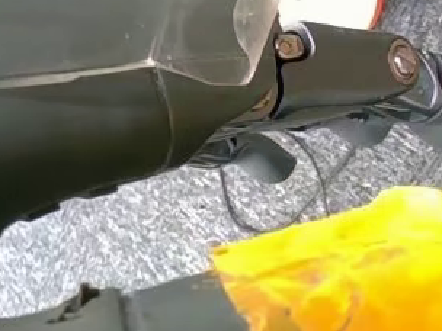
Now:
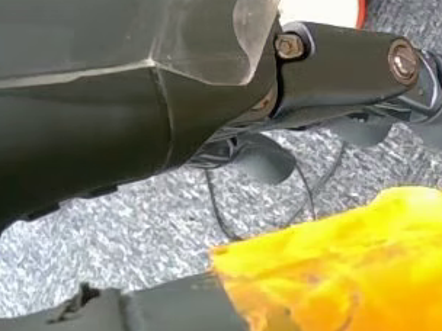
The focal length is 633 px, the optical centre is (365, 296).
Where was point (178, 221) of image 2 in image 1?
[188, 209]
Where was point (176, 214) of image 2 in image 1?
[187, 201]
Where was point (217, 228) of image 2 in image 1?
[227, 217]
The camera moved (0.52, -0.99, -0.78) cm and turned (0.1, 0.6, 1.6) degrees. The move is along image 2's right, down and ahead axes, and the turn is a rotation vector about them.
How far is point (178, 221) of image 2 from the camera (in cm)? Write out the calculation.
Match in image 1: (188, 209)
Lens distortion: small
Corrected for the turn = (188, 209) rotated by (-0.1, -0.6, -1.6) degrees = (179, 215)
Shift in y = 215 − 221 = -6 px, too small to triangulate
Estimated depth ≈ 99.6 cm
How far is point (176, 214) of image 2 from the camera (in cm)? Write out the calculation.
Match in image 1: (187, 201)
Lens distortion: small
Corrected for the turn = (187, 201) rotated by (-0.1, -0.6, -1.6) degrees = (177, 207)
Shift in y = 207 − 214 = -7 px, too small to triangulate
Estimated depth ≈ 99.6 cm
